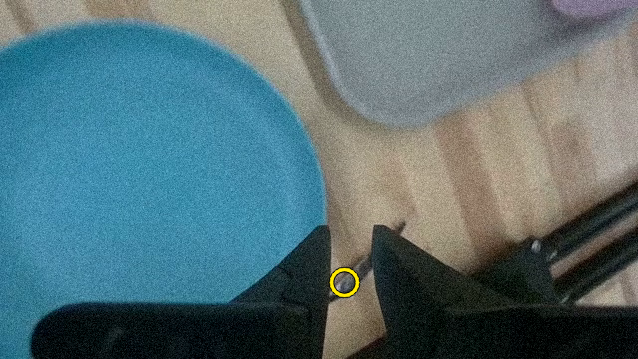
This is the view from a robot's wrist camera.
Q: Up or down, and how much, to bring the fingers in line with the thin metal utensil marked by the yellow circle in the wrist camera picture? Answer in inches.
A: 5.3 inches down.
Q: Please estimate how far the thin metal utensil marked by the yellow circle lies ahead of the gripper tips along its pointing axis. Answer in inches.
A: Looks like 5.9 inches.
